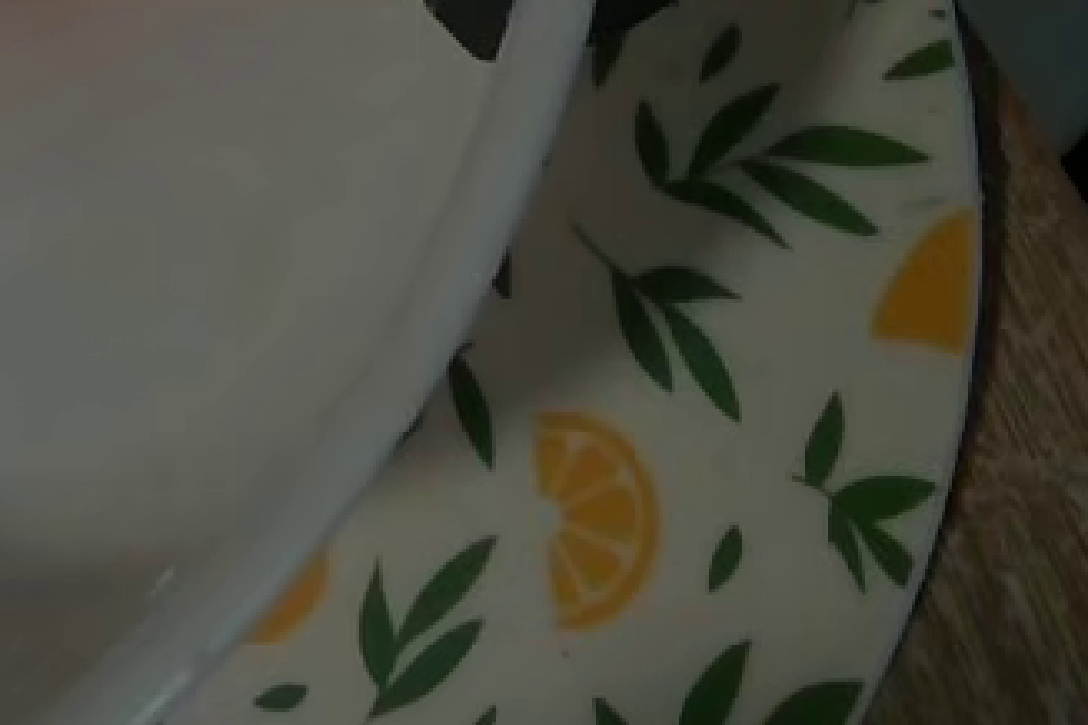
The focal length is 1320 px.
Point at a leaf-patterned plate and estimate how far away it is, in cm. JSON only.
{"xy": [530, 723], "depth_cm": 13.2}
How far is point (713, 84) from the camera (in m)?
0.14
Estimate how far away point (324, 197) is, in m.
0.13
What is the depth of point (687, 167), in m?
0.14
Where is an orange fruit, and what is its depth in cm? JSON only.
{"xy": [603, 547], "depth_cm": 13.2}
